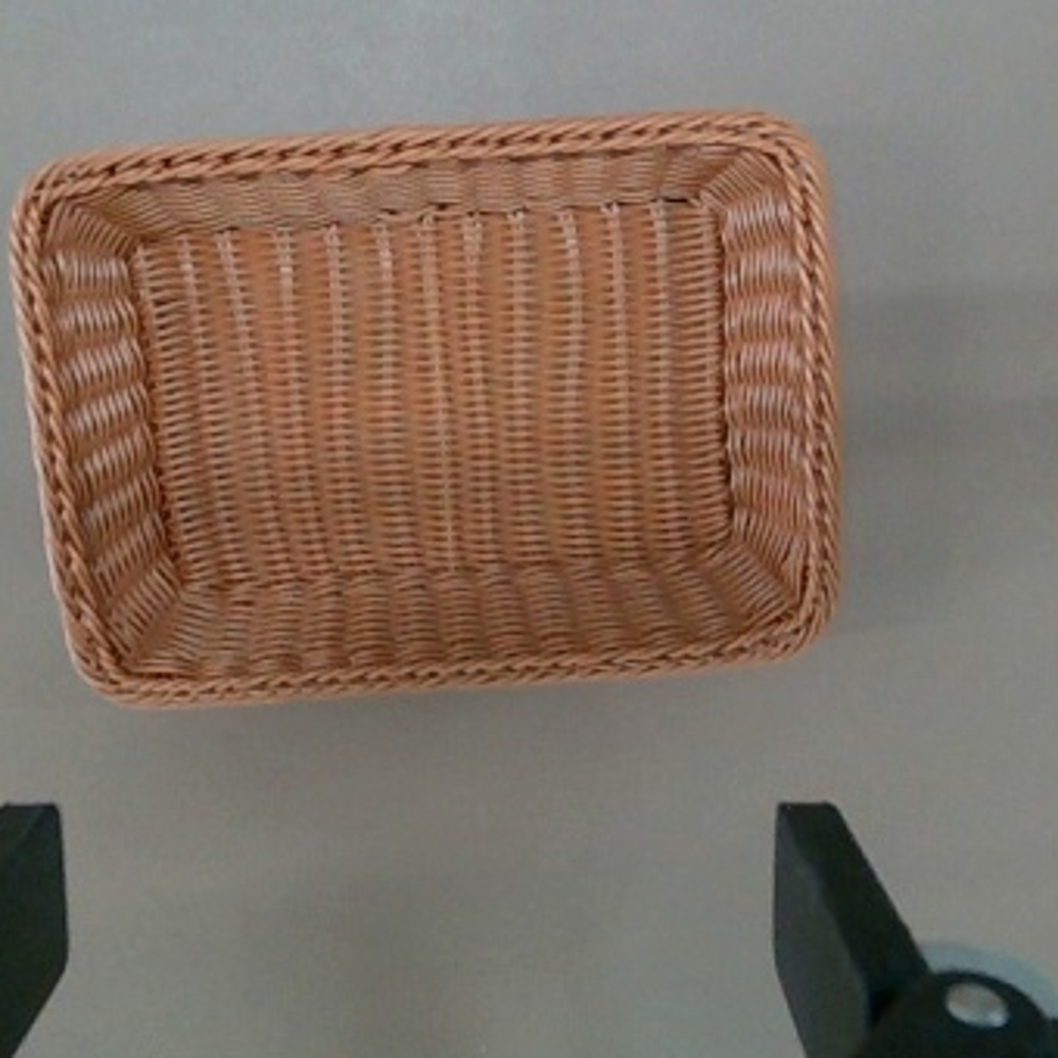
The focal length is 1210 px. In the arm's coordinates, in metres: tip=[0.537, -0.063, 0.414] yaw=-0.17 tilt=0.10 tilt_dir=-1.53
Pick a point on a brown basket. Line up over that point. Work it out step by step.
Brown basket: pixel (409, 406)
Going straight down, the gripper lands at: (458, 344)
Offset right in the image ≈ -0.024 m
Offset up in the image ≈ -0.030 m
Image right, in the arm's axes = (cos(yaw), sin(yaw)) = (cos(-0.17), sin(-0.17)) = (0.986, -0.169)
Image up, in the arm's axes = (-sin(yaw), cos(yaw)) = (0.169, 0.986)
Move = offset right × image right + offset up × image up = -0.024 × (0.986, -0.169) + (-0.030) × (0.169, 0.986) = (-0.029, -0.026) m
Target = tip + move = (0.537, -0.063) + (-0.029, -0.026) = (0.508, -0.089) m
Length of the move = √((-0.029)² + (-0.026)²) = 0.039 m
Lined up before moving (within 0.02 m)? 0.039 ≥ 0.02, so no
